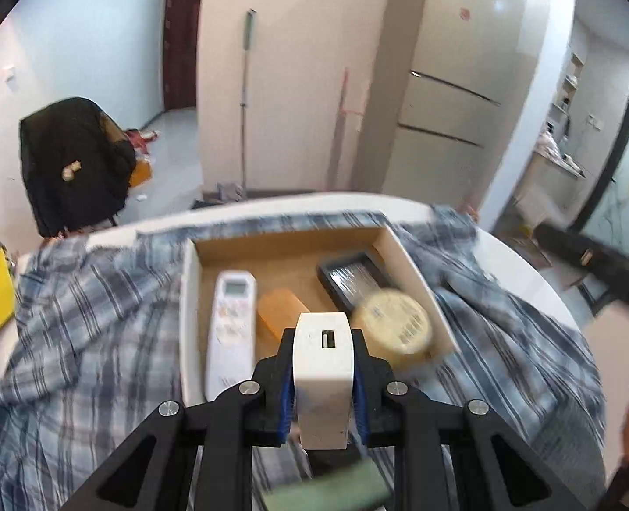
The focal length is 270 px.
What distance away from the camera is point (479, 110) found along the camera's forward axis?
94.7 centimetres

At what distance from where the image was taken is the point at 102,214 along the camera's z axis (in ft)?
3.375

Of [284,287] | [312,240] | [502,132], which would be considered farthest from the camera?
[502,132]

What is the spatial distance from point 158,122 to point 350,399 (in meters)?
4.100

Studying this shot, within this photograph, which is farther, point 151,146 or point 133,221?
point 151,146

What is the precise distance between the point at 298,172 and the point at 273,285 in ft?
4.702

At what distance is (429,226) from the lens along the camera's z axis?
385mm

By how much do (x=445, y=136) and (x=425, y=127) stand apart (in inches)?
4.75

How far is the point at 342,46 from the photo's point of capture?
1107 mm

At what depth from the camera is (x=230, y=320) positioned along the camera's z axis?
0.789 feet

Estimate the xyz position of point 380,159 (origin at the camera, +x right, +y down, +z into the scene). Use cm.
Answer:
(31.7, -46.9, 122.9)

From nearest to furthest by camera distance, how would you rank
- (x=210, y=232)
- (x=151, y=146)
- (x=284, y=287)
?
(x=284, y=287) < (x=210, y=232) < (x=151, y=146)

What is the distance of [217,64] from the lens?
1.080 metres

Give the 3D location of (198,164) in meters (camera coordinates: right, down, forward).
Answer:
(-0.986, -0.784, 2.056)

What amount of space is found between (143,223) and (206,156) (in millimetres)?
1281

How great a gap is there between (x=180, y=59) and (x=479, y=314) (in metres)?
4.352

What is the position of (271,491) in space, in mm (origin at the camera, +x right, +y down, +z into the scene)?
(-34, 177, 142)

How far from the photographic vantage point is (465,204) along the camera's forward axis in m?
1.446

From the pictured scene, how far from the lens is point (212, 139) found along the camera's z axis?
137.5 centimetres

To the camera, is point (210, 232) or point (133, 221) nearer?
point (210, 232)

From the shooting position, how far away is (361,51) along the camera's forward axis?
1.130 metres

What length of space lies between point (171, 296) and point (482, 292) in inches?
14.82

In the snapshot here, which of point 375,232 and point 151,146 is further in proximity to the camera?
point 151,146
